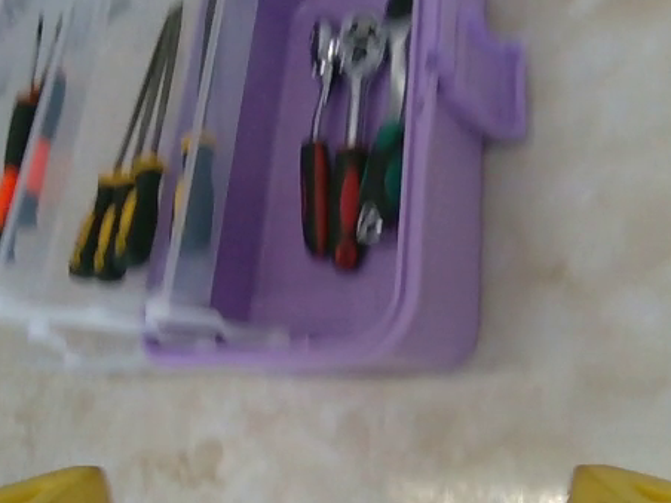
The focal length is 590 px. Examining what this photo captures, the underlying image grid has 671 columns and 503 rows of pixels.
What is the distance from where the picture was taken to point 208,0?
33.4cm

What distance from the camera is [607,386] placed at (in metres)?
0.21

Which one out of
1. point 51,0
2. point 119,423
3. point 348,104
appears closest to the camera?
point 348,104

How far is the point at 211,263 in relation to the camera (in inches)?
10.06

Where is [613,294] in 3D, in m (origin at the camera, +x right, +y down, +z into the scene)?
(0.107, 0.017, 0.223)

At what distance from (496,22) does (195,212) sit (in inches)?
7.04

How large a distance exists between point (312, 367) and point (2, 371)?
1.384ft

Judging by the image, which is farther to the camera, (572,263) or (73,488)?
(572,263)

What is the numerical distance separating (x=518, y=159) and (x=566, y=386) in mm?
104

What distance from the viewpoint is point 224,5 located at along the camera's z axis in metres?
0.31

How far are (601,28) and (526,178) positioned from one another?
0.246 ft

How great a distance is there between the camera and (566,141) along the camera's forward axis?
255 millimetres

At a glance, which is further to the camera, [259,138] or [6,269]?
[259,138]

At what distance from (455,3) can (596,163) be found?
8.9 cm

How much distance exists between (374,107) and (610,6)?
122 millimetres

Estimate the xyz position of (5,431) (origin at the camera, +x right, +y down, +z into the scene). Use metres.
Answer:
(-0.276, 0.150, 0.478)

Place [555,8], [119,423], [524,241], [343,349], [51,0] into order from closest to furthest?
[343,349], [524,241], [555,8], [51,0], [119,423]

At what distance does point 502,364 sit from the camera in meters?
0.24

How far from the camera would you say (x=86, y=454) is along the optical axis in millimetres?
398

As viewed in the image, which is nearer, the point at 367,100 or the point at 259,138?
the point at 367,100

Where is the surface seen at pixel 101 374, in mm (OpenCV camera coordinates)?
(-169, 89, 416)

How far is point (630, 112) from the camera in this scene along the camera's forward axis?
24.2cm

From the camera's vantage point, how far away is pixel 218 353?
239mm
